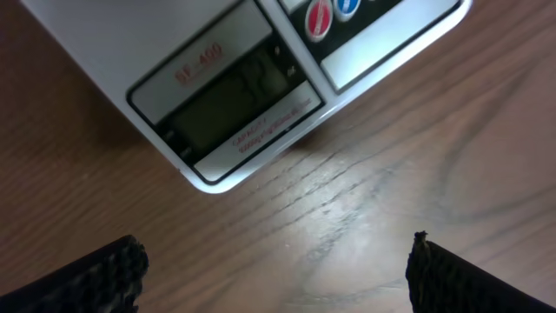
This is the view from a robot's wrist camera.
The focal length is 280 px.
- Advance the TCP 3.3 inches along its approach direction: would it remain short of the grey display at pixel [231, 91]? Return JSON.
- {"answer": false}
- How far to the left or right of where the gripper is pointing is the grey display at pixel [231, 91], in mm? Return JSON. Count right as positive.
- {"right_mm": -20}
